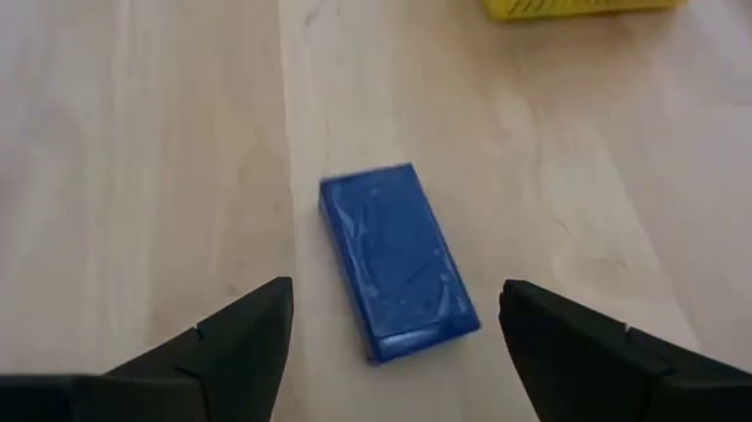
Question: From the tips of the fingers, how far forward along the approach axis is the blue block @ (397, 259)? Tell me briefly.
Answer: 2.1 cm or so.

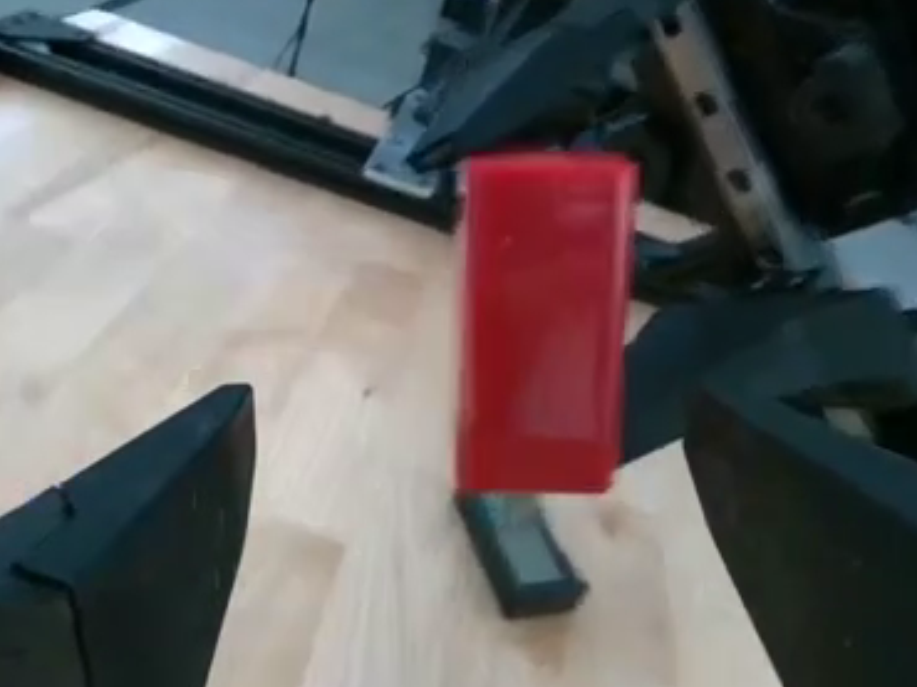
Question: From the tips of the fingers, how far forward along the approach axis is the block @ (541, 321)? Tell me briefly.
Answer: 2.5 cm or so.

